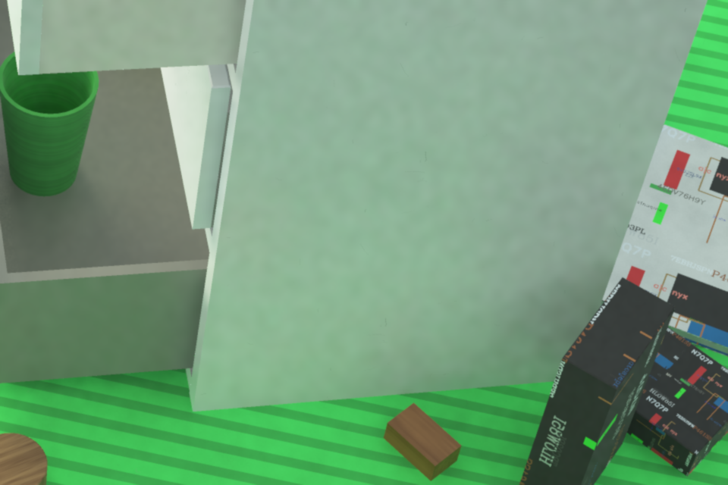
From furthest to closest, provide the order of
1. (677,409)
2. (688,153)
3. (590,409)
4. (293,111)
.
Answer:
(688,153) → (677,409) → (590,409) → (293,111)

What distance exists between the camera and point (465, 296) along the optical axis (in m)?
1.681

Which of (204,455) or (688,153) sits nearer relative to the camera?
(204,455)

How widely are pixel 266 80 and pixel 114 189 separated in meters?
0.376

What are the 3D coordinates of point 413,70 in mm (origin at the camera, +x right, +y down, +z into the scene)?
(30, -103, 1484)

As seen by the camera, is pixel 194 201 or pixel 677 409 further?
pixel 677 409

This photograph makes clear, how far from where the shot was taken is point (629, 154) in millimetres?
1592

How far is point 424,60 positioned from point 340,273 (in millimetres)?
207

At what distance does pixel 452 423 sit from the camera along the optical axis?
5.742ft

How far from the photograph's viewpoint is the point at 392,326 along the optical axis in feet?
5.550

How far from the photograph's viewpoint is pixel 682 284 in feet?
6.056

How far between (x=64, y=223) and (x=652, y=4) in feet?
1.684

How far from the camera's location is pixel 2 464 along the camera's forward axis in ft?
5.413

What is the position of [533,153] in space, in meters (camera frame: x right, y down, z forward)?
(0.107, -0.056, 1.571)

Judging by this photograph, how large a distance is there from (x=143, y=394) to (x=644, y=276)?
389mm

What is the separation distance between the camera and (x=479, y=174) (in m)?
1.578

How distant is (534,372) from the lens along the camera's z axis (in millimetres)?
1772
